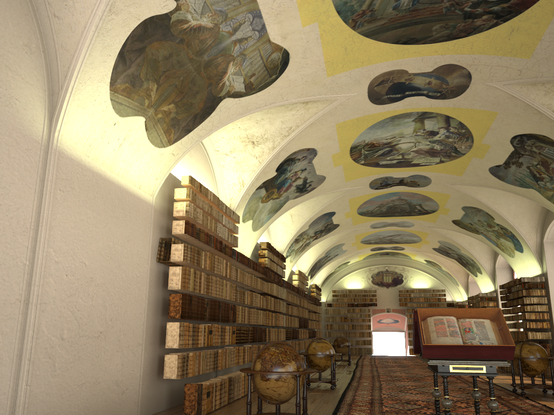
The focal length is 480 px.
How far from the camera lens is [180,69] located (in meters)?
8.21

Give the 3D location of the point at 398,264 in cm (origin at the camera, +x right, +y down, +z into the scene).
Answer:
(954, 373, 3766)

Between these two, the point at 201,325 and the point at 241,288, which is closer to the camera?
the point at 201,325

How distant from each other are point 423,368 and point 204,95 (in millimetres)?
17911

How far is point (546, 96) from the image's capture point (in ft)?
37.0

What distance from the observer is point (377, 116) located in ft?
43.6

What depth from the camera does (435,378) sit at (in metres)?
8.15

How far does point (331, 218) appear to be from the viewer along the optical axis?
22.6m

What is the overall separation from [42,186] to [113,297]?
7.72 feet

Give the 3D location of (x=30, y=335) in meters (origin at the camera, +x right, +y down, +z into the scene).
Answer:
(-3.07, 1.48, 5.98)

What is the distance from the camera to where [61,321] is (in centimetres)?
659

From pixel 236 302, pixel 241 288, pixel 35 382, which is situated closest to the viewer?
pixel 35 382

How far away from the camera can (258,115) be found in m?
12.0

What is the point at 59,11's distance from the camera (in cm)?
639

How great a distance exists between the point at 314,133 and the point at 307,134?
9.3 inches

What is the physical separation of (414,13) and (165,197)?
622cm

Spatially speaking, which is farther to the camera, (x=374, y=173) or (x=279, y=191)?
(x=374, y=173)

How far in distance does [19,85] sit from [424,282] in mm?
34853

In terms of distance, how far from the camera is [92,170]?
7.46 meters

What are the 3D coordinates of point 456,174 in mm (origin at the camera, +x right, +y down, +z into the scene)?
(6561, -1548, 17547)

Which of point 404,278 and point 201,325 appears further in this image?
point 404,278

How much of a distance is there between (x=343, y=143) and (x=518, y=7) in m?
6.60

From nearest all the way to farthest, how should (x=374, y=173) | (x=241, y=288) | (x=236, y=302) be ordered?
1. (x=236, y=302)
2. (x=241, y=288)
3. (x=374, y=173)
